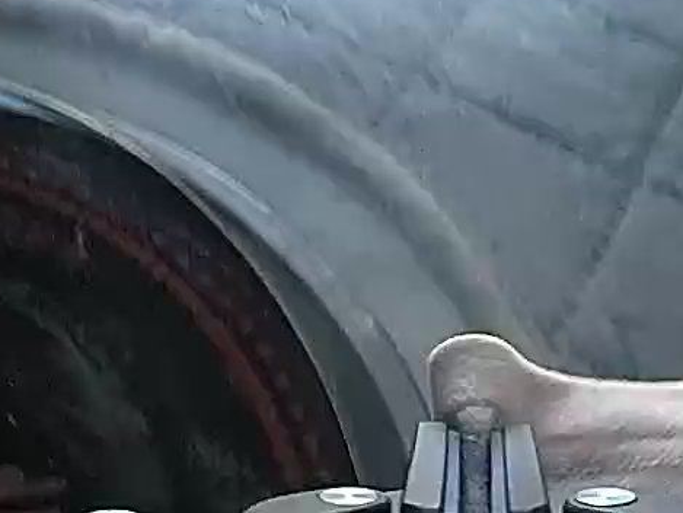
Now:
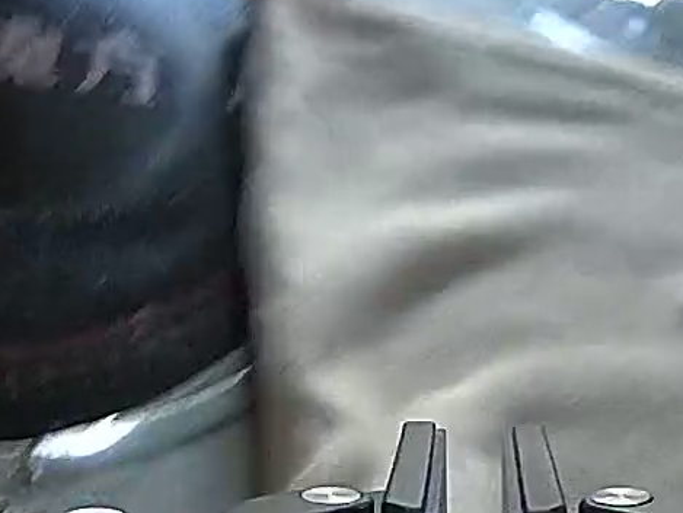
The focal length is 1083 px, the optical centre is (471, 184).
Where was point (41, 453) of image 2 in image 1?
out of view
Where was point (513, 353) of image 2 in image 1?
out of view
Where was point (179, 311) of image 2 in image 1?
out of view
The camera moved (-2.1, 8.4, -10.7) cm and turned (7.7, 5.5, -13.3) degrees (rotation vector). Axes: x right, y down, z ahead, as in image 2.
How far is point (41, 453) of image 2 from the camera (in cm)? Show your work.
In image 1: out of view, so can't triangulate
Estimated depth ≈ 16.9 cm
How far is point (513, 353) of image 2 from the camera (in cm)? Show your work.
In image 1: out of view, so can't triangulate
Estimated depth ≈ 22.3 cm
